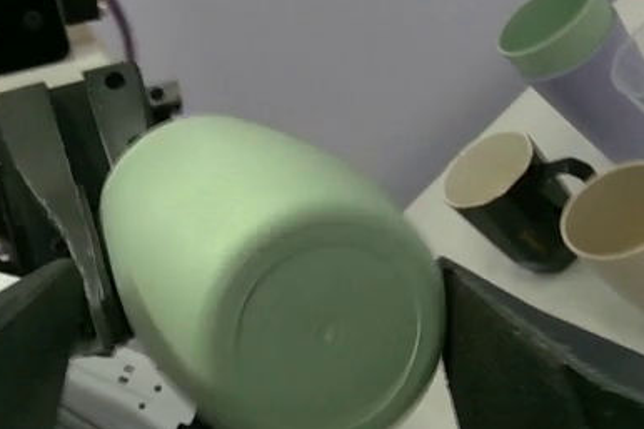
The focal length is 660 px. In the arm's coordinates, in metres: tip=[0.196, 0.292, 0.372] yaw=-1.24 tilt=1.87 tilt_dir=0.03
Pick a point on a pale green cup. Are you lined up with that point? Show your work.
Pale green cup: pixel (282, 292)
Going straight down, the gripper lands at: (250, 261)
Offset right in the picture ≈ 0.014 m
Offset up in the picture ≈ -0.030 m
Picture right, in the arm's axes = (cos(yaw), sin(yaw)) = (cos(-1.24), sin(-1.24)) = (0.325, -0.946)
Picture up, in the arm's axes = (-sin(yaw), cos(yaw)) = (0.946, 0.325)
Move = offset right * picture right + offset up * picture up = 0.014 * (0.325, -0.946) + (-0.030) * (0.946, 0.325) = (-0.024, -0.023) m
Goal = tip + move = (0.196, 0.292) + (-0.024, -0.023) = (0.172, 0.269) m
Length of the move = sqrt((-0.024)^2 + (-0.023)^2) = 0.033 m
Lined up (within 0.02 m)? 0.033 >= 0.02, so no
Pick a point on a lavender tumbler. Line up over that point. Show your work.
Lavender tumbler: pixel (564, 37)
Going straight down, the gripper lands at: (250, 261)
Offset right in the picture ≈ 0.143 m
Offset up in the picture ≈ 0.364 m
Picture right, in the arm's axes = (cos(yaw), sin(yaw)) = (cos(-1.24), sin(-1.24)) = (0.325, -0.946)
Picture up, in the arm's axes = (-sin(yaw), cos(yaw)) = (0.946, 0.325)
Move = offset right * picture right + offset up * picture up = 0.143 * (0.325, -0.946) + 0.364 * (0.946, 0.325) = (0.391, -0.017) m
Goal = tip + move = (0.196, 0.292) + (0.391, -0.017) = (0.587, 0.275) m
Length of the move = sqrt(0.391^2 + (-0.017)^2) = 0.391 m
Lined up to begin with (within 0.02 m)? 0.391 >= 0.02, so no
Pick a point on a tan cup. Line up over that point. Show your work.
Tan cup: pixel (634, 222)
Going straight down, the gripper lands at: (250, 261)
Offset right in the picture ≈ 0.092 m
Offset up in the picture ≈ 0.264 m
Picture right, in the arm's axes = (cos(yaw), sin(yaw)) = (cos(-1.24), sin(-1.24)) = (0.325, -0.946)
Picture up, in the arm's axes = (-sin(yaw), cos(yaw)) = (0.946, 0.325)
Move = offset right * picture right + offset up * picture up = 0.092 * (0.325, -0.946) + 0.264 * (0.946, 0.325) = (0.280, -0.001) m
Goal = tip + move = (0.196, 0.292) + (0.280, -0.001) = (0.476, 0.291) m
Length of the move = sqrt(0.280^2 + (-0.001)^2) = 0.280 m
Lined up to begin with (within 0.02 m)? 0.280 >= 0.02, so no
